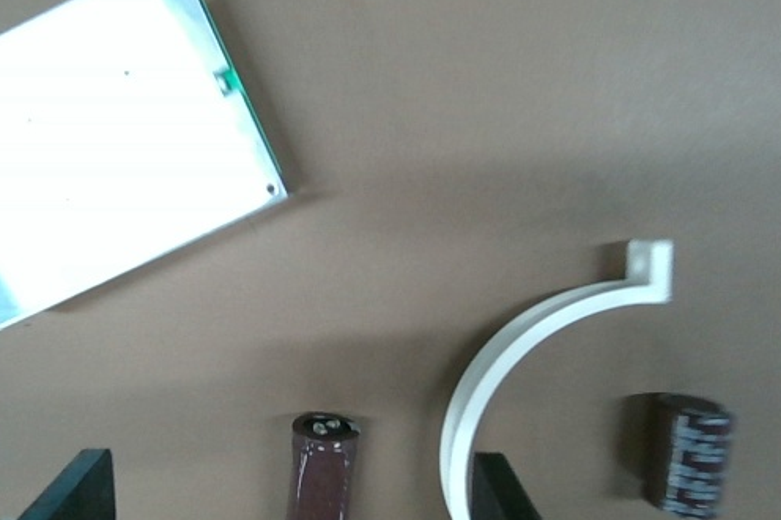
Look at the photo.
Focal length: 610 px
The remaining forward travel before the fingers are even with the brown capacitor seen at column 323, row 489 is 0.095 metres.
